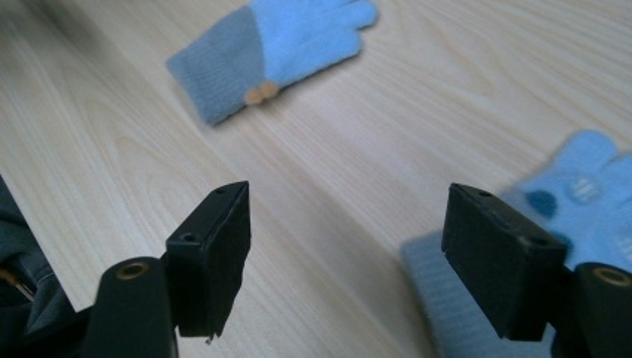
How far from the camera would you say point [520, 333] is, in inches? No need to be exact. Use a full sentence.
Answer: In camera coordinates, point [520, 333] has a depth of 3in.
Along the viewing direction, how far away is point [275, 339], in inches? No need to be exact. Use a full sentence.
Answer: Along the camera's viewing axis, point [275, 339] is 6in out.
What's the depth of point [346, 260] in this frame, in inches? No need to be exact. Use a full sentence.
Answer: Seen from the camera, point [346, 260] lies at a depth of 6in.
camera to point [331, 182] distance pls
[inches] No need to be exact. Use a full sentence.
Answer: The distance from the camera to point [331, 182] is 7in.
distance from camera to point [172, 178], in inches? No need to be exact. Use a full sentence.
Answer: Seen from the camera, point [172, 178] lies at a depth of 7in.
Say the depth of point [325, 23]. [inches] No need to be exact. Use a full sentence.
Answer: Point [325, 23] appears at a camera distance of 8in.
